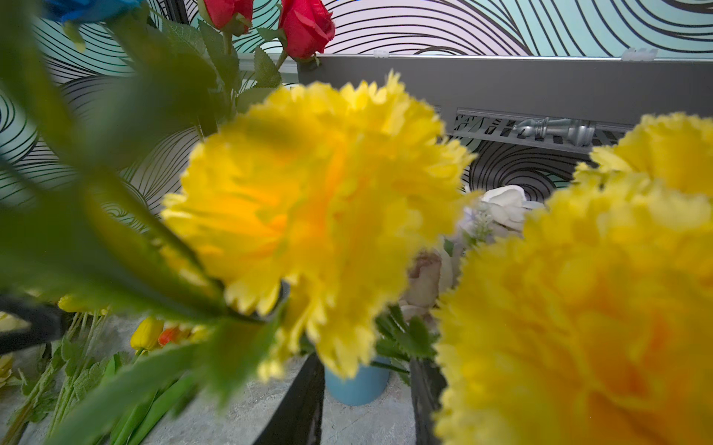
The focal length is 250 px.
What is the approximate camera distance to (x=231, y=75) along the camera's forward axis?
0.827 ft

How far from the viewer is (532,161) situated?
0.356m

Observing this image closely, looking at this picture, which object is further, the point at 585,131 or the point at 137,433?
the point at 137,433

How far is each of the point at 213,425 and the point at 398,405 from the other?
0.247 meters

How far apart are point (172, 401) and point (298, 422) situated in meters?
0.415

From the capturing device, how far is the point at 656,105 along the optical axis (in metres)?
0.170

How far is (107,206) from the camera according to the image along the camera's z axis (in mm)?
47

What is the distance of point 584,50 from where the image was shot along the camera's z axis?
0.285m

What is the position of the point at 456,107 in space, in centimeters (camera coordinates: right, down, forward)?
(8.7, -9.9, 23.5)

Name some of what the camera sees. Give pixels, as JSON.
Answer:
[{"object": "yellow flowers", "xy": [320, 201]}]

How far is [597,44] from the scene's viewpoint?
278mm

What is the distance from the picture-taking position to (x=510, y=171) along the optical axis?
379mm

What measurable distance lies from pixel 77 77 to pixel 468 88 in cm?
72.2

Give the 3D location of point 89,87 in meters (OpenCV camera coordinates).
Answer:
(-0.555, -0.250, 0.505)

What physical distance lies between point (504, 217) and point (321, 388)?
0.134m

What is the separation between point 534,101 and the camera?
20.4 cm

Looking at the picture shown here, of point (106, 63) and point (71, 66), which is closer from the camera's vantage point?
point (71, 66)
